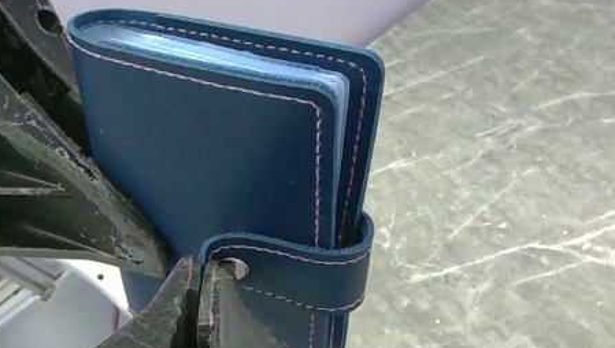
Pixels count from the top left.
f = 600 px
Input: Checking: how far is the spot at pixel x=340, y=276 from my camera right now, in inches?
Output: The depth of the spot at pixel x=340, y=276 is 5.7 in.
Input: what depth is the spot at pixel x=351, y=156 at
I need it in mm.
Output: Measured from the camera, the spot at pixel x=351, y=156 is 141 mm away.
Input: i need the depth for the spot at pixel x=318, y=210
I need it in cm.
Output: The spot at pixel x=318, y=210 sits 14.2 cm from the camera.
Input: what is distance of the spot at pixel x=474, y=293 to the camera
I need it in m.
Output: The camera sees the spot at pixel x=474, y=293 at a depth of 0.519 m.
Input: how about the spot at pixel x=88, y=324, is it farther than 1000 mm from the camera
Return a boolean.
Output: False
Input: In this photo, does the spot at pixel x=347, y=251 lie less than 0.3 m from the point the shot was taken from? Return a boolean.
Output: True
